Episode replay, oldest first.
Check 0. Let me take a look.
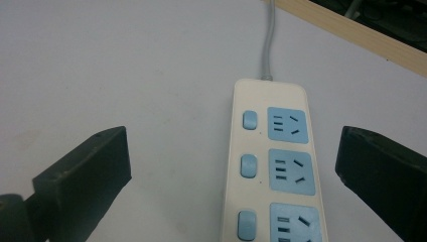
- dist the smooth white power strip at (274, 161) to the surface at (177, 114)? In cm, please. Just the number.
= 10.9
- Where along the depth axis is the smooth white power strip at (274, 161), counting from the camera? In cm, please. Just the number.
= 17.2
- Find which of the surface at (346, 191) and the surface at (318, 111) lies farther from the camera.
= surface at (318, 111)
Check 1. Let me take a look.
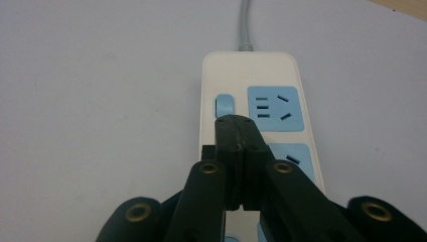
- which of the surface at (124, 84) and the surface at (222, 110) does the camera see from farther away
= surface at (124, 84)
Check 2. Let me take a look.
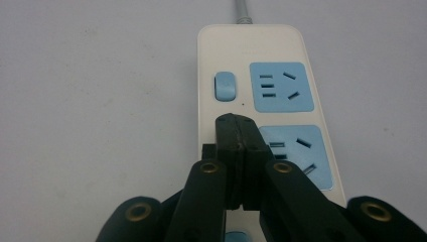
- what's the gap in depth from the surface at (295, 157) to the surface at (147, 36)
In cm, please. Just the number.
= 6.7
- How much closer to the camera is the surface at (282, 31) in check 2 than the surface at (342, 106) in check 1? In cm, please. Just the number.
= 3.2
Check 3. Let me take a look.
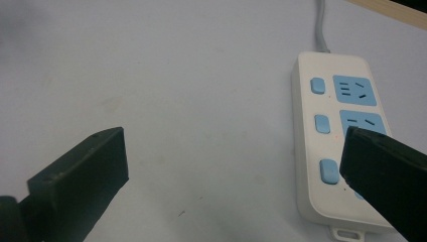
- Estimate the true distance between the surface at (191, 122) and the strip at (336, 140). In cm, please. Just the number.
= 12.9
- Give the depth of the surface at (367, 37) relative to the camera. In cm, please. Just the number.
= 29.0
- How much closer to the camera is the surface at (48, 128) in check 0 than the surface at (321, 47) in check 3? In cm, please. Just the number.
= 4.9
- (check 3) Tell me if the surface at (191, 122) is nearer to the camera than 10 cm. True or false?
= false
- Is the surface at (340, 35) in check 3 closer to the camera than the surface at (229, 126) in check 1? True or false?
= false
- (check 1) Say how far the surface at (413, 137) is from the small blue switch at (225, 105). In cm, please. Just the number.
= 14.9
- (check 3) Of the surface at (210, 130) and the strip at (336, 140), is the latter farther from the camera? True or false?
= false
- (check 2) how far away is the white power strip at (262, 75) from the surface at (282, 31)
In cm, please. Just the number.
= 4.1
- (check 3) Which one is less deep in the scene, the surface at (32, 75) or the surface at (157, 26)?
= surface at (32, 75)
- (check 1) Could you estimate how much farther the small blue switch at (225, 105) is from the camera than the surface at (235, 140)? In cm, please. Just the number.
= 5.9
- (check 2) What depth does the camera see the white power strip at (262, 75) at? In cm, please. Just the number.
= 13.0
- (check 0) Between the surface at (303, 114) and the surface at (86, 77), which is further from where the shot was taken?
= surface at (86, 77)
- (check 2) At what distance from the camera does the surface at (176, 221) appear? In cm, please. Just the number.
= 5.1
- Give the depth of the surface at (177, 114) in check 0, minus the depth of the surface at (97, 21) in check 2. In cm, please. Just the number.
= 4.5
